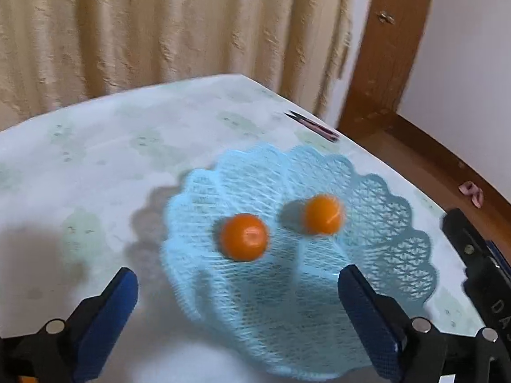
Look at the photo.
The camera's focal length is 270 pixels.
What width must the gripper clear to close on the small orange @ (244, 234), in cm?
3.9
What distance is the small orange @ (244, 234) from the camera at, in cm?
21.3
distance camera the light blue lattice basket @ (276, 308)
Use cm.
19.8
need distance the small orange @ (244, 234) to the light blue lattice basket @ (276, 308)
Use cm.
6.4
